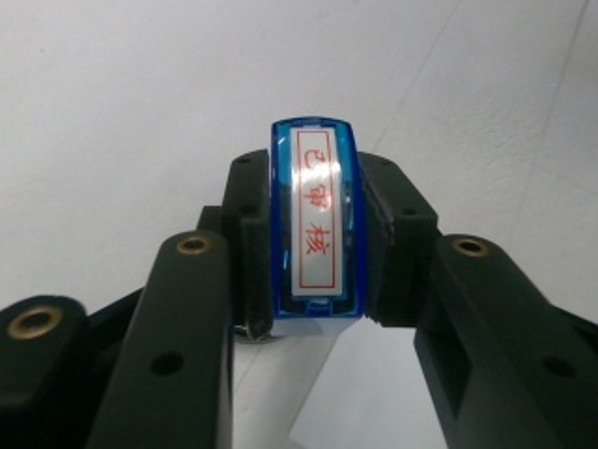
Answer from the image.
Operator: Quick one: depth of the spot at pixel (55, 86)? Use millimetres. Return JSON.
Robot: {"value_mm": 243}
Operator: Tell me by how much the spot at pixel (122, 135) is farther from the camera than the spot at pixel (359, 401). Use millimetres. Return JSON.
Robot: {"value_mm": 50}
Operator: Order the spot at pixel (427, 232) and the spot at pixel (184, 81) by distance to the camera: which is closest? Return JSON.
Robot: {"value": "spot at pixel (427, 232)"}
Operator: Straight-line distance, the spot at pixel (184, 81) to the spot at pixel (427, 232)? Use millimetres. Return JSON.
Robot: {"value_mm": 219}
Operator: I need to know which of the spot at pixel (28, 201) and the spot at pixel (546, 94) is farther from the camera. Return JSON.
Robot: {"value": "spot at pixel (546, 94)"}
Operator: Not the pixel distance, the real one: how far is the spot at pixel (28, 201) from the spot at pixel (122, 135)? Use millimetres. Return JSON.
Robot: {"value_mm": 61}
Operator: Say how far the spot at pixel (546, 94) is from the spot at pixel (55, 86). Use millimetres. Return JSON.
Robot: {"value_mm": 329}
